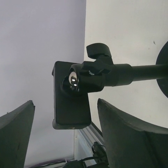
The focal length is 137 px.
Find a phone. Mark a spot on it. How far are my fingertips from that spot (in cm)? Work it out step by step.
Where the fingertips would meet: pixel (66, 102), depth ≈ 14.9 cm
Phone: pixel (71, 105), depth ≈ 13.4 cm
Forward = object depth - fingertip depth = 13.4 - 14.9 = -1.5 cm
Right of the fingertips ≈ 0.5 cm
Down from the fingertips ≈ 0.1 cm
Straight-line distance = sqrt(forward^2 + right^2 + down^2) = sqrt((-1.5)^2 + 0.5^2 + 0.1^2) = 1.6 cm
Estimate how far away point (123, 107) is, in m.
0.323
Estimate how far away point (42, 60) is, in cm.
53.5
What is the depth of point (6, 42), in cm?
47.9
